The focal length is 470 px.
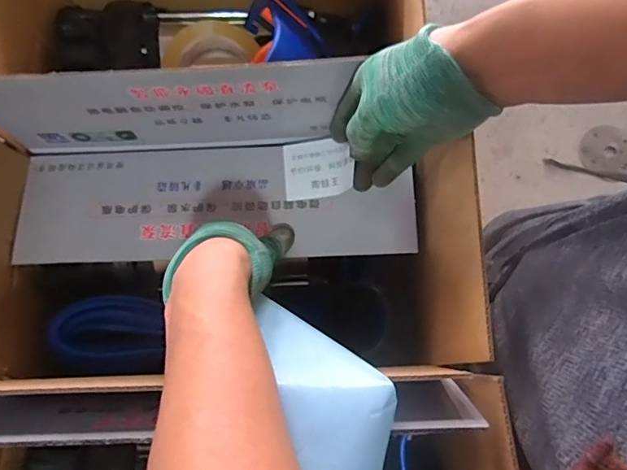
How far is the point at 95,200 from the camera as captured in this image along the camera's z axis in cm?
47.1

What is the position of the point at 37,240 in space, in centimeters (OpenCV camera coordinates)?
(-26.5, 0.5, 45.8)

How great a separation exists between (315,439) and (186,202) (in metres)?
0.27

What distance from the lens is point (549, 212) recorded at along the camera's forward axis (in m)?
0.49

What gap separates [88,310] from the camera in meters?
0.47

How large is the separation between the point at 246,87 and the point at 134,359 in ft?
0.96

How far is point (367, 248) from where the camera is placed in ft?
1.60

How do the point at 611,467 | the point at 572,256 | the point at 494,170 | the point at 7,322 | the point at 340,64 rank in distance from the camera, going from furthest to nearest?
the point at 494,170
the point at 7,322
the point at 340,64
the point at 572,256
the point at 611,467

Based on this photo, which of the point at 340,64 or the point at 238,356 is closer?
the point at 238,356

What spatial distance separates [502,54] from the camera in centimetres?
28.0

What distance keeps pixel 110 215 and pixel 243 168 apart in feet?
0.45

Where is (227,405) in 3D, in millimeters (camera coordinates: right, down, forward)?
(-44, 87, 240)

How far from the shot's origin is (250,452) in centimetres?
22.6

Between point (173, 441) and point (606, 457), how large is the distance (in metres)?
0.18

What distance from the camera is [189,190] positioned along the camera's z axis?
475 mm

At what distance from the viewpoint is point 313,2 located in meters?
0.61

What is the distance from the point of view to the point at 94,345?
1.556ft

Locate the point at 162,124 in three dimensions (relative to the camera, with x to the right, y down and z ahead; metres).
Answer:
(-0.144, -0.105, 0.451)

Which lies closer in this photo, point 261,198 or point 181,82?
point 181,82

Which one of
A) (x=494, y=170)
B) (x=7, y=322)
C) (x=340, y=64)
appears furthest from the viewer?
(x=494, y=170)

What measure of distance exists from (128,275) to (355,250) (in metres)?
0.23

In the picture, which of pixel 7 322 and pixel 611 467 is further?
pixel 7 322

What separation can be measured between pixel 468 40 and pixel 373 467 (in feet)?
0.88
